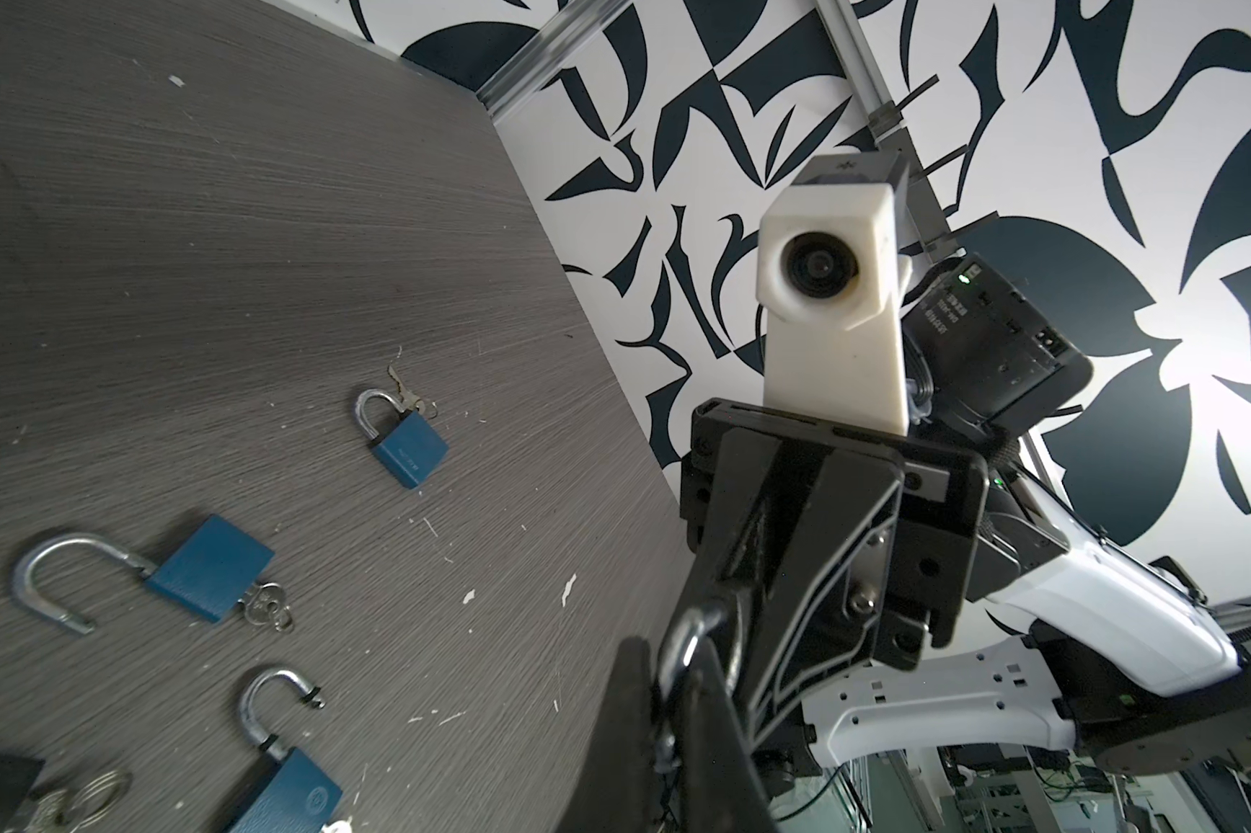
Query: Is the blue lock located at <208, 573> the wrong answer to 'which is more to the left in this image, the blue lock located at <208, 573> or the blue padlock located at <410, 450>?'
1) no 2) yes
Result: 1
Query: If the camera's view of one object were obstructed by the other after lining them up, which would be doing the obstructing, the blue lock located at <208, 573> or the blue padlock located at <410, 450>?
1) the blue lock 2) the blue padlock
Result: 1
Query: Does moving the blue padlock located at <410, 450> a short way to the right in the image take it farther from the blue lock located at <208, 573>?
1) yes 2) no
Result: 1
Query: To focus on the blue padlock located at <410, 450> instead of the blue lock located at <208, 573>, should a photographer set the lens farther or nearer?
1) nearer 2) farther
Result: 2
